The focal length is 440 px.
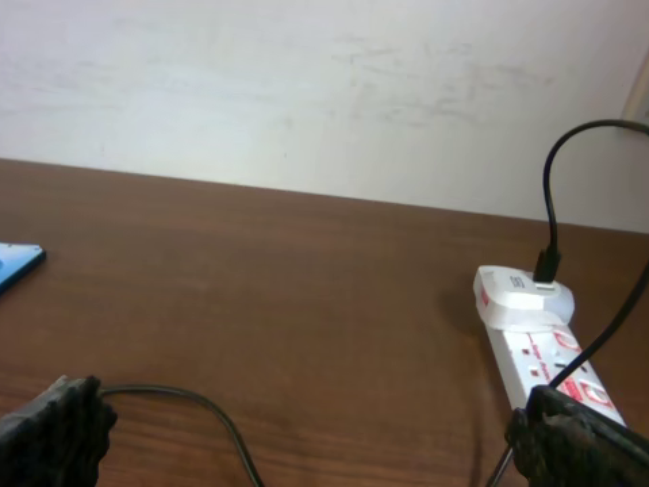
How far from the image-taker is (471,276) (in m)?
0.477

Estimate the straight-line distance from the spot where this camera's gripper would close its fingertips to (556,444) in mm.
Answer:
47

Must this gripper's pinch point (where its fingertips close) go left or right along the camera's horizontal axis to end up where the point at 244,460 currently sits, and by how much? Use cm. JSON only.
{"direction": "left", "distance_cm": 4.7}

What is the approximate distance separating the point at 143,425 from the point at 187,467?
44 millimetres

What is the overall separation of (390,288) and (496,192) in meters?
0.271

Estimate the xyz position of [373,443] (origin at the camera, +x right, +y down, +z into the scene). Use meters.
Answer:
(0.032, 0.130, 0.285)

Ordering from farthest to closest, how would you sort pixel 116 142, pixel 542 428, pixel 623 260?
pixel 116 142, pixel 623 260, pixel 542 428

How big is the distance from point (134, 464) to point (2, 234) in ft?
1.114

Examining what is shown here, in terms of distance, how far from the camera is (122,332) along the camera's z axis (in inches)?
13.81

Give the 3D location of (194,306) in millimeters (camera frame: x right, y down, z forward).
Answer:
(-116, 56, 389)

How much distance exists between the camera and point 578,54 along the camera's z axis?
526 millimetres

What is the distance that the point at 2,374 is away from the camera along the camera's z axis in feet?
0.992

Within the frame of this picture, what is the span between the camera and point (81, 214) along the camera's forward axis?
51.5 centimetres

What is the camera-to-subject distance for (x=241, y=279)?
43.2 cm

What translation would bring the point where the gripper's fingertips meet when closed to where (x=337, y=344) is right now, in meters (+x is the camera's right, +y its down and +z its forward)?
(0.012, 0.049, 0.270)

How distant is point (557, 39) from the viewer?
52.1 cm

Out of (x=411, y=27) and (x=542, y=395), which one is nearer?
(x=542, y=395)

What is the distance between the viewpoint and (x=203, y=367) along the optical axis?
32.8 cm

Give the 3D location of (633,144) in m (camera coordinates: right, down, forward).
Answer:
(0.400, -0.129, 0.571)

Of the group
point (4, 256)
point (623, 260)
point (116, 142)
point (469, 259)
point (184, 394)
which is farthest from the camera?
point (116, 142)

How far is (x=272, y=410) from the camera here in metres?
0.299

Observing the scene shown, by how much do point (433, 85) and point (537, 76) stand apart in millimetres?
126

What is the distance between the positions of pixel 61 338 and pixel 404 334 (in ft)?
0.914

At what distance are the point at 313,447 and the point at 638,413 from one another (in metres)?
0.247

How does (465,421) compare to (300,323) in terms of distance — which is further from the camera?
(300,323)

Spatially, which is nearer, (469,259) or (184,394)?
(184,394)

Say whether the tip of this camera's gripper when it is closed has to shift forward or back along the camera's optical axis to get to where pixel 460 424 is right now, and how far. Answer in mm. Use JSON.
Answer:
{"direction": "forward", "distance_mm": 211}
